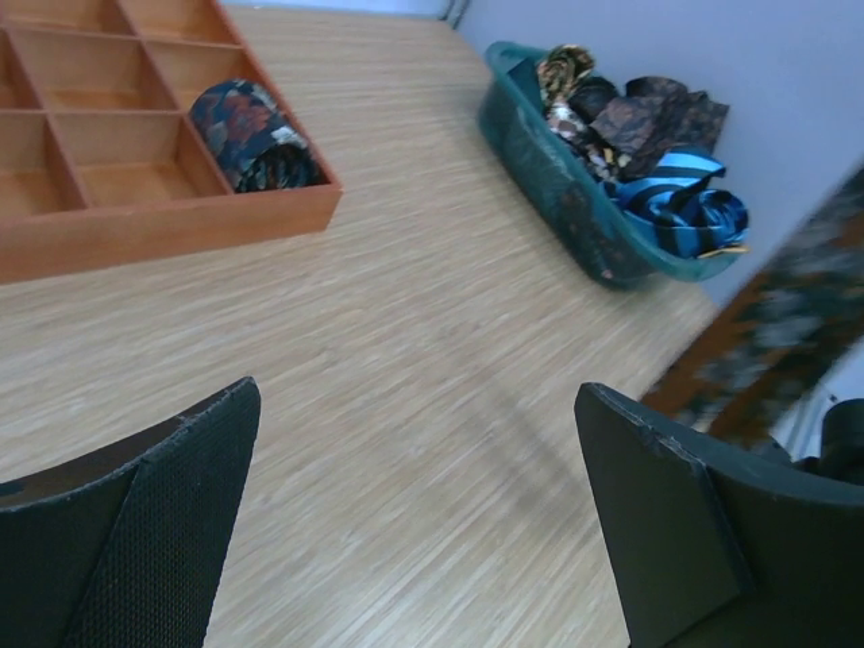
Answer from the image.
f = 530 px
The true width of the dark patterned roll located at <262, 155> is 5 centimetres.
